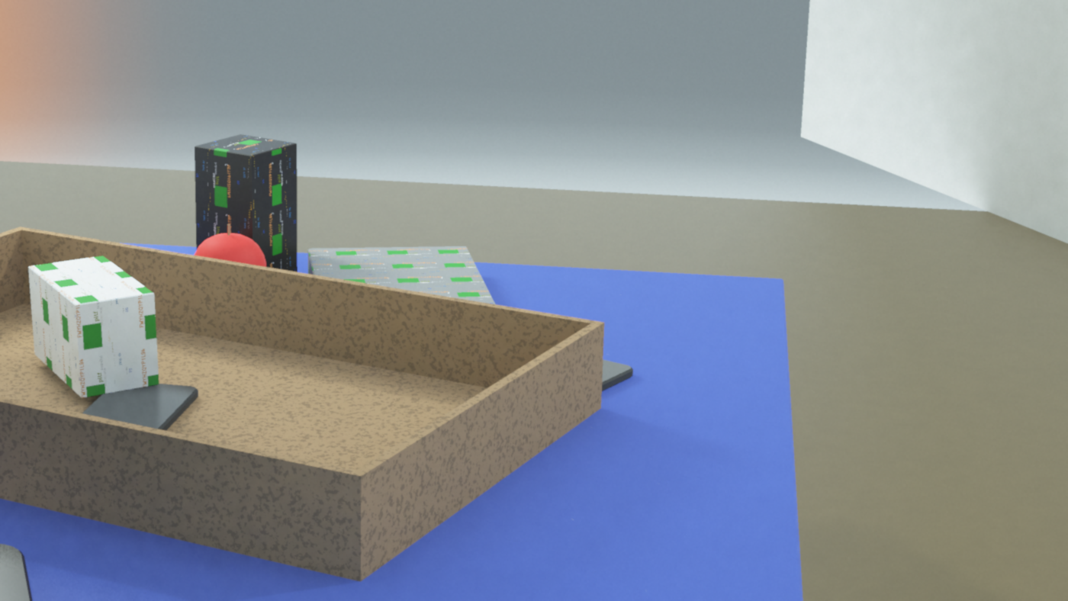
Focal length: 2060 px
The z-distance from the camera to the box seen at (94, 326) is 166 cm.
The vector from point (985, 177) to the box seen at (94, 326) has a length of 489 cm.
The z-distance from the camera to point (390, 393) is 173 cm.
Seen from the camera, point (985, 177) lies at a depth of 622 cm.
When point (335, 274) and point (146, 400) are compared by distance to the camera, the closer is point (146, 400).
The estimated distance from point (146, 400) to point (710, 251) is 409 cm.
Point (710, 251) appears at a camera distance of 568 cm.
